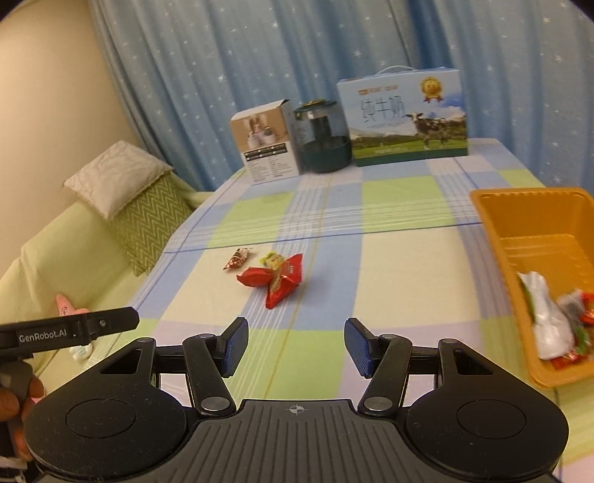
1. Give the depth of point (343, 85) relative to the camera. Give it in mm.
508 millimetres
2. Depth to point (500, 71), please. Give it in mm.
468 millimetres
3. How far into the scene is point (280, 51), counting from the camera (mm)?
759 millimetres
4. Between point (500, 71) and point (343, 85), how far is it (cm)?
47.3 centimetres
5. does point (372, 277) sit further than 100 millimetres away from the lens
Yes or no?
Yes
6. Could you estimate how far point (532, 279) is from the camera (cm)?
22.5 centimetres
